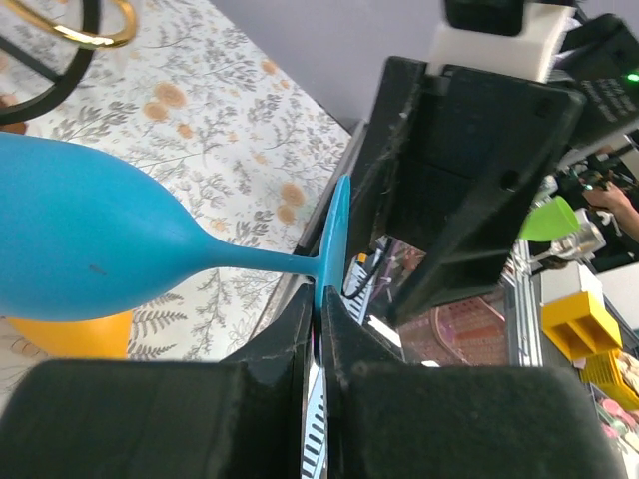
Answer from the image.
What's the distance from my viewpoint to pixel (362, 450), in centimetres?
3.0 centimetres
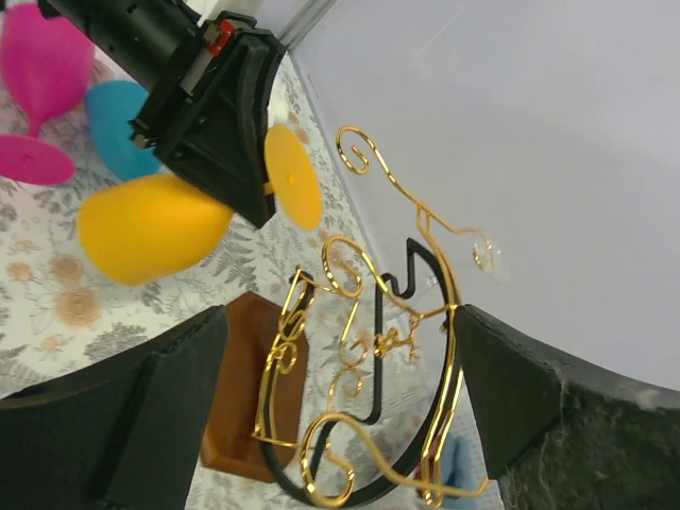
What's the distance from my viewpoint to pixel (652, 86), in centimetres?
55.0 centimetres
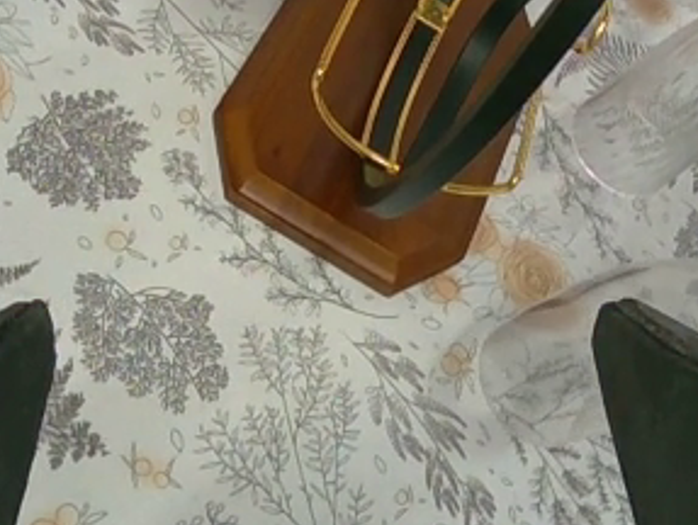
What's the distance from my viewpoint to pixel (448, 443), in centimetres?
43.5 centimetres
